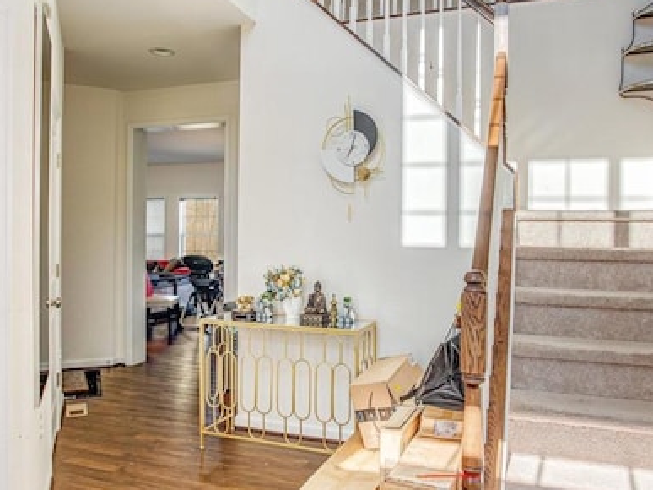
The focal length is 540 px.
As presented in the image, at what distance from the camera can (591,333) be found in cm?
236

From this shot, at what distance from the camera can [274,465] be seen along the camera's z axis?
311cm

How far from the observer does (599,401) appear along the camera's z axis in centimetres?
208

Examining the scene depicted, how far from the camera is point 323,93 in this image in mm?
3604

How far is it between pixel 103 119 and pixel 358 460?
4.34 meters

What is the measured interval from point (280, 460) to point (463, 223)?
179 cm

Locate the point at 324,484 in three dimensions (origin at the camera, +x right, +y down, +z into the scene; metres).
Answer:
(-0.01, 1.02, 2.29)

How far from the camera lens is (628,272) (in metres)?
2.55

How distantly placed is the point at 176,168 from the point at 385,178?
881cm

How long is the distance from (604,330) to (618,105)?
2323mm

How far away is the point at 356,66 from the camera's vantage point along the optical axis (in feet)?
11.6

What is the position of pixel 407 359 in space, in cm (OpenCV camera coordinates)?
(47, 66, 313)

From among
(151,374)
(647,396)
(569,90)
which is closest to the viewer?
(647,396)

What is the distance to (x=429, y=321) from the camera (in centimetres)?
336

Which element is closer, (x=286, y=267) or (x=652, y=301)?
(x=652, y=301)

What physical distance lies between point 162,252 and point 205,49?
316 inches

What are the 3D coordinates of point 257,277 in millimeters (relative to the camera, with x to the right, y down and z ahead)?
(-474, 230, 3765)

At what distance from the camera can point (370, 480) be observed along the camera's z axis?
2.32 meters

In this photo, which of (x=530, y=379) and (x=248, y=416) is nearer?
(x=530, y=379)

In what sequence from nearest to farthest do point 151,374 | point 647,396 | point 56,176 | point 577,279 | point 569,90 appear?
point 647,396
point 577,279
point 56,176
point 569,90
point 151,374

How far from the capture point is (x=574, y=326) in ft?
7.83

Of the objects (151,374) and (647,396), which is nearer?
(647,396)

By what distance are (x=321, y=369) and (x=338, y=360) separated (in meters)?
0.13
